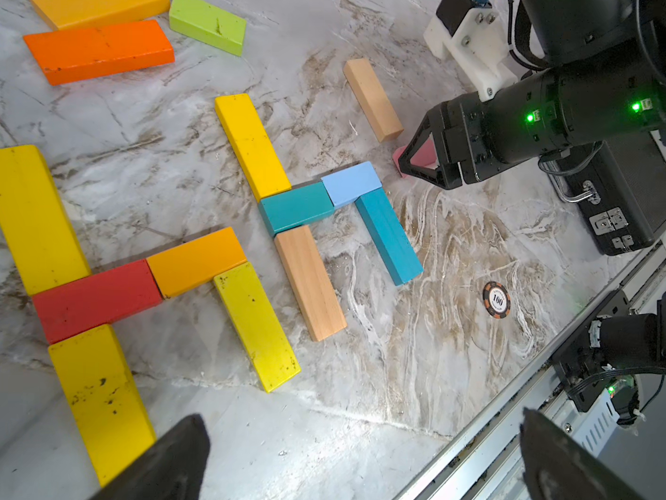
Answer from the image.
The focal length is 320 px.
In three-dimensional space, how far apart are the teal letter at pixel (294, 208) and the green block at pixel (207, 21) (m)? ~0.180 m
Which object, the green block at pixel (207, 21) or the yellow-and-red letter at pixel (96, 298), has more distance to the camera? It's the green block.
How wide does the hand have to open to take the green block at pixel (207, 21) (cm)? I'd estimate 3.4 cm.
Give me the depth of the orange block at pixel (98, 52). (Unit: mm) 240 mm, roughly.
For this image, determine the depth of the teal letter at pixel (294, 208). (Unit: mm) Somewhere near 273 mm.
